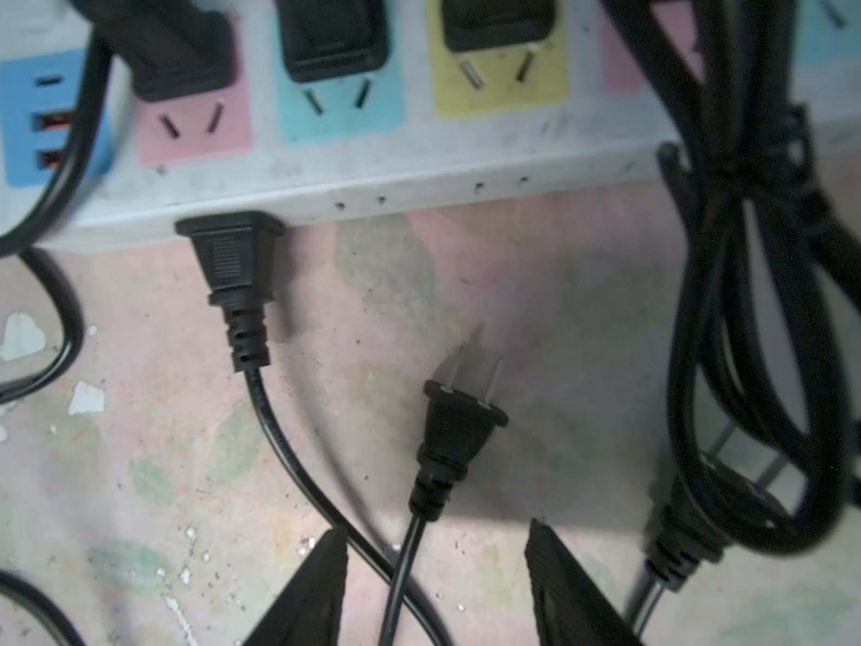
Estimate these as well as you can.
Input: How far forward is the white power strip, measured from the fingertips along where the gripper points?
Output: roughly 38 millimeters
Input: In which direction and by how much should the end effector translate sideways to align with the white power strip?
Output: right 37 millimeters
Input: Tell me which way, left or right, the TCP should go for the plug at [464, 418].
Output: right
